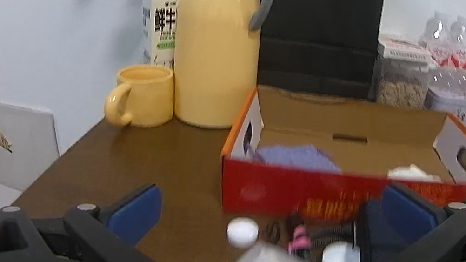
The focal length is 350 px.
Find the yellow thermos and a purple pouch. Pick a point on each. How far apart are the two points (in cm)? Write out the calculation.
Yellow thermos: pixel (219, 50), depth ≈ 51.4 cm
Purple pouch: pixel (298, 156), depth ≈ 47.0 cm
Gap across the image ≈ 18.9 cm
Depth gap = 51.4 - 47.0 = 4.4 cm
Straight-line distance = sqrt(gap across the image^2 + depth gap^2) = sqrt(18.9^2 + 4.4^2) = 19.4 cm
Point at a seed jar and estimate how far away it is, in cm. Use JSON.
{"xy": [402, 80], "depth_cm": 64.8}
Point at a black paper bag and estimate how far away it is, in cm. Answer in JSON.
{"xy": [321, 22], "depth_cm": 64.0}
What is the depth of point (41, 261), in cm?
5.7
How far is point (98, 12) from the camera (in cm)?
76.7
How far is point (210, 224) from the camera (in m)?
0.34
